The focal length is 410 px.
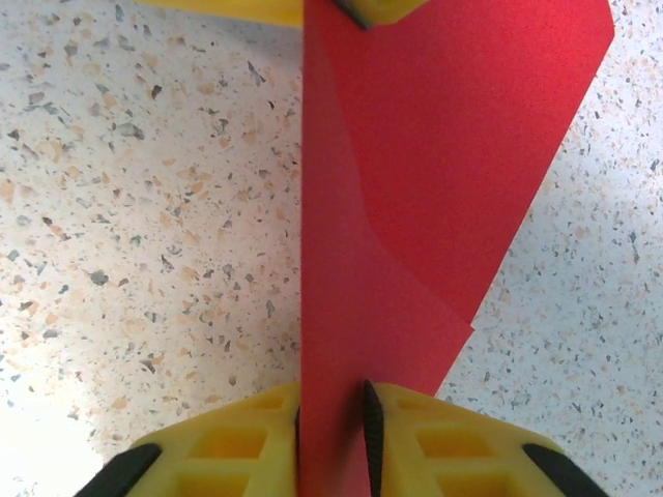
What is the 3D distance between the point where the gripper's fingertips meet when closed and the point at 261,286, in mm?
37

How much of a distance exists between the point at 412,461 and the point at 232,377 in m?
0.062

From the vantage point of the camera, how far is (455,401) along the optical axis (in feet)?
0.421

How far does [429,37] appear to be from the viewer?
115 millimetres

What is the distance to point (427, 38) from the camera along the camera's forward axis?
11.5 cm

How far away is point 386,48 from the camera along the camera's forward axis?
0.109m

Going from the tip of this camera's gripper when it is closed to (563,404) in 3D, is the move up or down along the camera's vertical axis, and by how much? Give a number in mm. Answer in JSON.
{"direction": "down", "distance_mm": 19}

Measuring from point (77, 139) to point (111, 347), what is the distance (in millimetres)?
51

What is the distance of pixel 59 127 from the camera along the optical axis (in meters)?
0.095

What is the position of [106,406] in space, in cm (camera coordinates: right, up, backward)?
(-5.5, -3.7, -9.7)

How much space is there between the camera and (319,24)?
0.220 ft

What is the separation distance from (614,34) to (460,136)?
3.52 inches

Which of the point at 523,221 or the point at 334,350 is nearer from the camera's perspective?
the point at 334,350

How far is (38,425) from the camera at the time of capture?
3.64 inches

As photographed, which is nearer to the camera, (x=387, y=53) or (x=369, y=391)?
(x=369, y=391)

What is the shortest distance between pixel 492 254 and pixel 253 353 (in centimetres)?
8.1

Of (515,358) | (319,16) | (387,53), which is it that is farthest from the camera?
(515,358)

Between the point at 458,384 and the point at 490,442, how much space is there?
0.069 meters

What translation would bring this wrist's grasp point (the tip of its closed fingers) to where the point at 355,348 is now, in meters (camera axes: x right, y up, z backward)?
(0.004, 0.012, -0.003)

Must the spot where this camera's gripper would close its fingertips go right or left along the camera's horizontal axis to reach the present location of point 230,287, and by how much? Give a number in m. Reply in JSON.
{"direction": "left", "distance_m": 0.028}

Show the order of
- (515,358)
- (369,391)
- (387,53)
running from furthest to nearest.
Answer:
(515,358), (387,53), (369,391)

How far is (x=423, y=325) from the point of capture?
4.73 inches

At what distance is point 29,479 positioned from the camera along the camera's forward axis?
9.2cm

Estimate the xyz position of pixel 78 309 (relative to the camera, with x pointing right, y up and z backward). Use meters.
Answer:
(-0.060, -0.013, -0.095)

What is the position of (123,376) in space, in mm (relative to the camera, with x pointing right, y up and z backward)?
(-51, -30, -98)

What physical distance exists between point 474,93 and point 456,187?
29 millimetres

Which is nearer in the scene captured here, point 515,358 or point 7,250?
point 7,250
